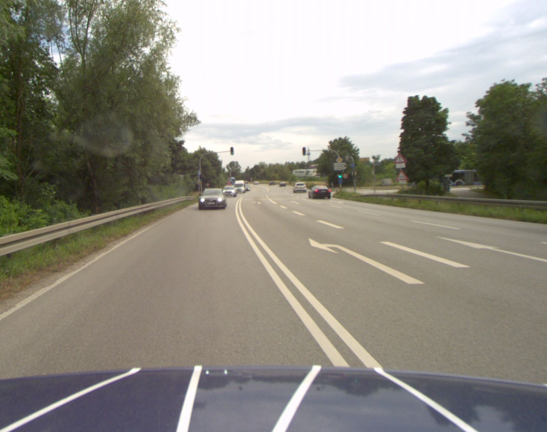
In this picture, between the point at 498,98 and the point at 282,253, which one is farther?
the point at 498,98

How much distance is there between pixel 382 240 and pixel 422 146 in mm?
33407

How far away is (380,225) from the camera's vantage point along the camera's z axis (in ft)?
51.7

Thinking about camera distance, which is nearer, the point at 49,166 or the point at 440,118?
the point at 49,166

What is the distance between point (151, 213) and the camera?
60.2 feet

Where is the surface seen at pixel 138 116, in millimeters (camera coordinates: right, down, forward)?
(-7292, -5320, 17465)

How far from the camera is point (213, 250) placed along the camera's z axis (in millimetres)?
9165

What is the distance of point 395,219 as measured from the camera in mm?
18026

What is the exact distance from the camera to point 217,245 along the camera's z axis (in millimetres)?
9803

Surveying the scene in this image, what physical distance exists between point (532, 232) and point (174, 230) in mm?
12032

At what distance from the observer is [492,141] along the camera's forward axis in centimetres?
3547

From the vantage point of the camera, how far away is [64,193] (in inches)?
733

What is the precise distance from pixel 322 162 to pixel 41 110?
6399 cm

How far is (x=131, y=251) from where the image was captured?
877 centimetres

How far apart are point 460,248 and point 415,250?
1193 mm

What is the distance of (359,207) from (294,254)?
1853cm

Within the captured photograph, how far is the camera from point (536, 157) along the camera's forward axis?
28509 mm

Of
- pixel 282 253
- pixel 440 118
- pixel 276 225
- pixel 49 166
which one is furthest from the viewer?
pixel 440 118

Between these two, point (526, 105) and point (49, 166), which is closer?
point (49, 166)

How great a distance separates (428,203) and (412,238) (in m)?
14.1

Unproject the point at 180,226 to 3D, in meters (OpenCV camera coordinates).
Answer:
(-4.03, 0.47, 14.46)

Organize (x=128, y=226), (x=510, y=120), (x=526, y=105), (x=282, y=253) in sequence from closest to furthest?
(x=282, y=253) → (x=128, y=226) → (x=510, y=120) → (x=526, y=105)

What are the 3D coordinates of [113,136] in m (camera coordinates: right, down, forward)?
(-8.21, -4.05, 16.44)
